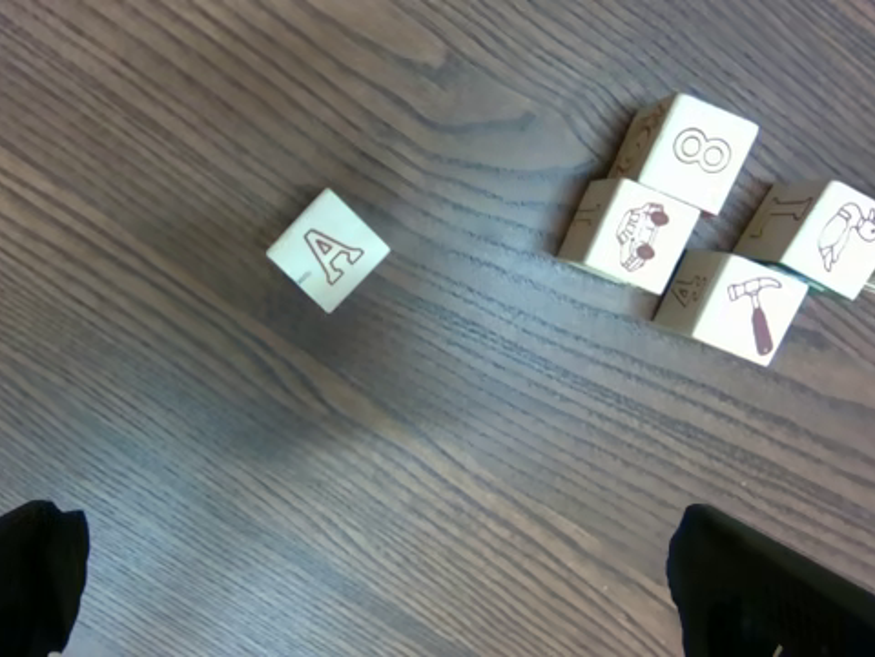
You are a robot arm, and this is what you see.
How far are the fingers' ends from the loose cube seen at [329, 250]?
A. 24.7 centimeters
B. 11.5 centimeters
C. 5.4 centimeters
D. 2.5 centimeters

B.

